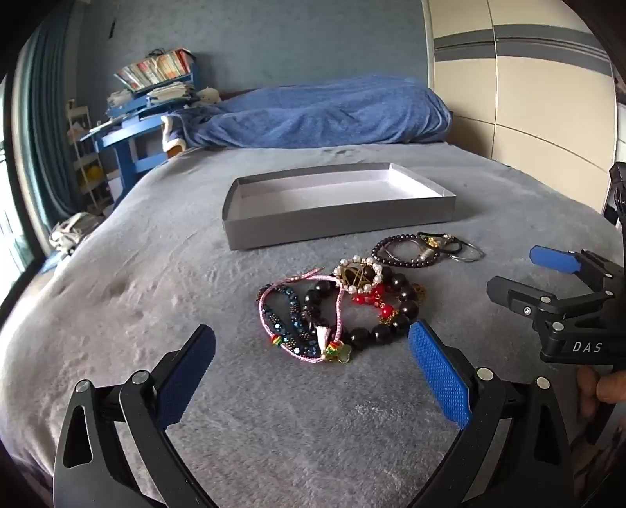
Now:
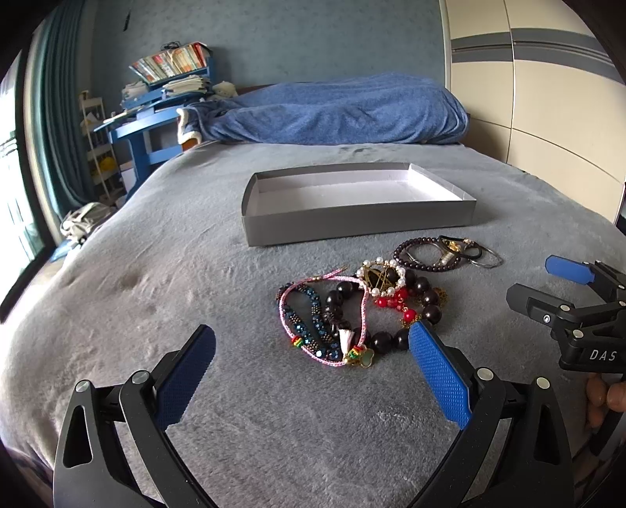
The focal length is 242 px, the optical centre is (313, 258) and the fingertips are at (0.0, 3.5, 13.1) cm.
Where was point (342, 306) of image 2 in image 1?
[320, 304]
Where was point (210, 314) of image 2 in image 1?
[193, 317]
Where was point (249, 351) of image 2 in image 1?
[230, 351]
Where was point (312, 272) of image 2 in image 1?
[291, 273]
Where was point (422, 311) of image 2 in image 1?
[399, 306]
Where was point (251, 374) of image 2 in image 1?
[232, 373]
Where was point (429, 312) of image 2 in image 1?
[406, 307]
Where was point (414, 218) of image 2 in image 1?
[395, 216]
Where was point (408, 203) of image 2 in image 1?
[388, 201]
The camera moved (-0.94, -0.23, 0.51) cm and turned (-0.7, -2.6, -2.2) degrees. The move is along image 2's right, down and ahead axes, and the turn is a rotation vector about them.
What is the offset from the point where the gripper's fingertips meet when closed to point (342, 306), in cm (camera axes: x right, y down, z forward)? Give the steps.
Match in image 1: (320, 304)
Lens distortion: small
Corrected for the turn = (320, 304) rotated by (0.7, 2.6, 2.2) degrees = (329, 301)
Parallax in x = 329 − 342 = -13 px
Pixels from centre = 329 − 313 = 16 px
Depth = (focal length × move right − pixels from centre × move ahead) ÷ parallax = (242 × (-0.94) − 16 × 0.51) ÷ (-13) = (-227.48 − 8.16) ÷ (-13) = -235.64 ÷ (-13) = 18.1 cm
Right of the camera = (x − centre x) × depth ÷ focal length = (342 − 313) × 18.1 ÷ 242 = 2.2 cm
Down from the camera = (y − centre y) × depth ÷ focal length = (306 − 258) × 18.1 ÷ 242 = 3.6 cm
Offset = (right, down, depth) − fingertips = (2.2, 3.6, 18.1) − (0.0, 3.5, 13.1) = (2.2, 0.1, 5.0) cm
Would the fingertips close on that exact spot? no
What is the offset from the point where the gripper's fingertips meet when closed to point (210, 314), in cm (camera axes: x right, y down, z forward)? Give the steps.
Match in image 1: (193, 317)
Lens distortion: too large to triangulate
Depth ≈ 17.4 cm
Right of the camera ≈ -8.1 cm
Down from the camera ≈ 4.4 cm
Offset = (right, down, depth) − fingertips = (-8.1, 4.4, 17.4) − (0.0, 3.5, 13.1) = (-8.1, 0.9, 4.3) cm
Would the fingertips close on that exact spot? no
